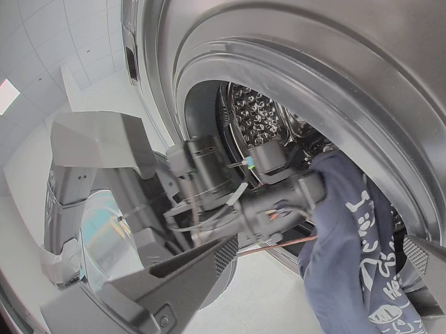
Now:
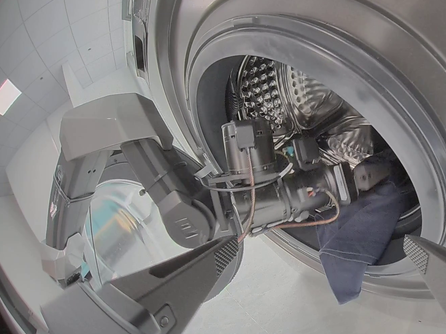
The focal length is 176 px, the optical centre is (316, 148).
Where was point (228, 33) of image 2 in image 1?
[206, 57]
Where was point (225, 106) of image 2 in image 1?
[216, 119]
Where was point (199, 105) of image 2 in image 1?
[188, 119]
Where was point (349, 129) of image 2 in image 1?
hidden
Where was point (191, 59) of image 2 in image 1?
[176, 76]
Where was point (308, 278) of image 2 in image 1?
[303, 286]
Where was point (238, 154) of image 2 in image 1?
moved
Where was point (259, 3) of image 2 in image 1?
[233, 27]
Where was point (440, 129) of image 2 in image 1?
[424, 169]
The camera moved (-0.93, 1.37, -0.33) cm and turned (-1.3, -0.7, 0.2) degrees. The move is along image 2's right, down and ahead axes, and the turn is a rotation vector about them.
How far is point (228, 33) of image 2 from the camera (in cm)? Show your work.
Match in image 1: (206, 57)
Lens distortion: too large to triangulate
Depth ≈ 8.4 cm
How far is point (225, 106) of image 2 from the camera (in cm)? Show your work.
Match in image 1: (216, 119)
Lens distortion: too large to triangulate
Depth ≈ 23.5 cm
